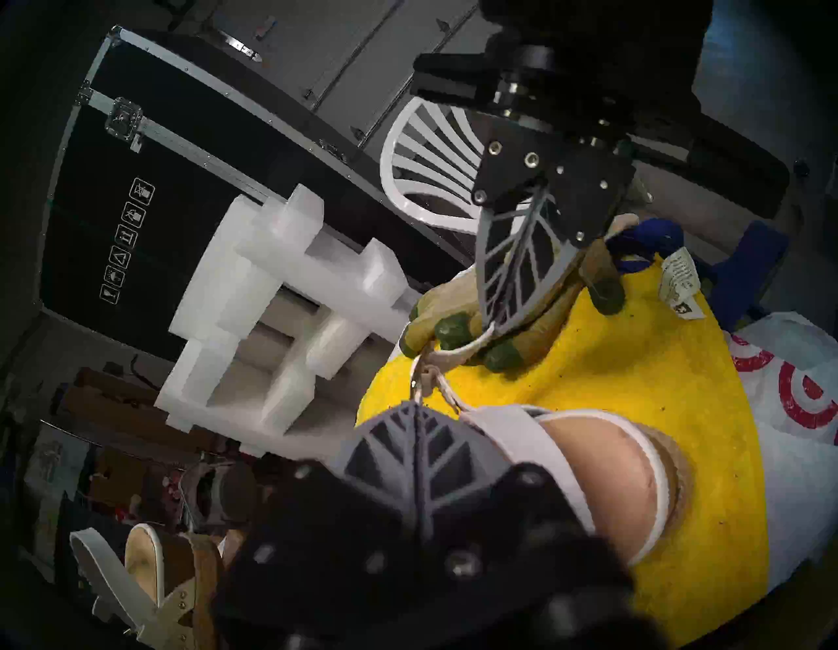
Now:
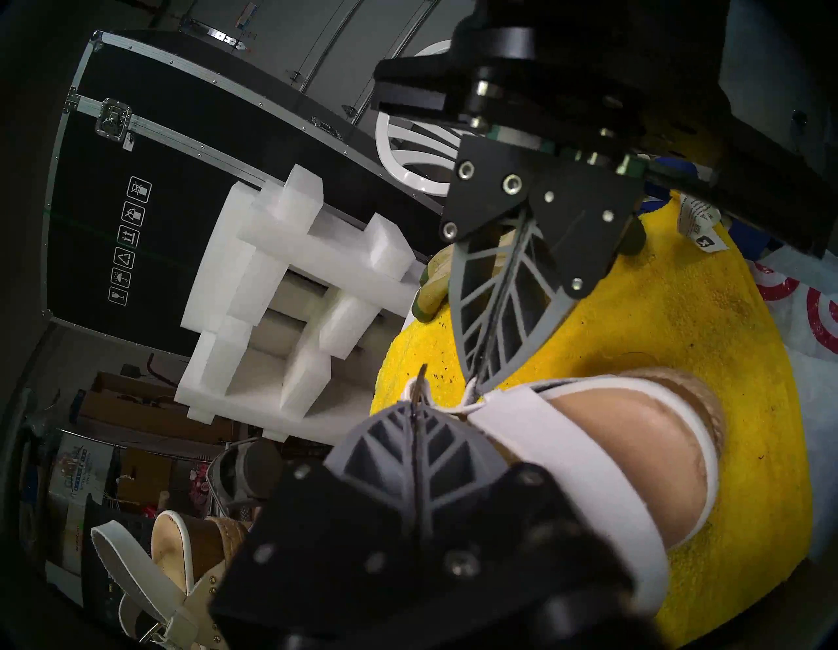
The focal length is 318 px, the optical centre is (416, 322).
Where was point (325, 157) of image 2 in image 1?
[329, 179]
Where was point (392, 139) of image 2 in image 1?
[395, 167]
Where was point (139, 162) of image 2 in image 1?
[145, 164]
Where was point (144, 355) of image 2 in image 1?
[128, 355]
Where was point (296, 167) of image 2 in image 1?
[300, 186]
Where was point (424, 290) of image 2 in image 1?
[412, 327]
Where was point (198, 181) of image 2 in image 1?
[201, 190]
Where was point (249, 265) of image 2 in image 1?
[243, 278]
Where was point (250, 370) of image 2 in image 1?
[233, 382]
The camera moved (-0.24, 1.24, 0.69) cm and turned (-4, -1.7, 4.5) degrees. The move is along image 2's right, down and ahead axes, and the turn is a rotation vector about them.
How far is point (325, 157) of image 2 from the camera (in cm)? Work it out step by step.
Match in image 1: (329, 179)
Lens distortion: small
With the camera's turn undone = (329, 179) rotated by (4, 1.7, -4.5) degrees = (324, 160)
Parallax in y = 160 - 157 = 3 px, too small to triangulate
Estimated depth: about 90.7 cm
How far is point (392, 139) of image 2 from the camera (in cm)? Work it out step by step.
Match in image 1: (395, 167)
Lens distortion: small
With the camera's turn undone = (395, 167) rotated by (4, 1.7, -4.5) degrees = (390, 141)
Parallax in x = 390 - 392 = -2 px, too small to triangulate
Estimated depth: about 95.2 cm
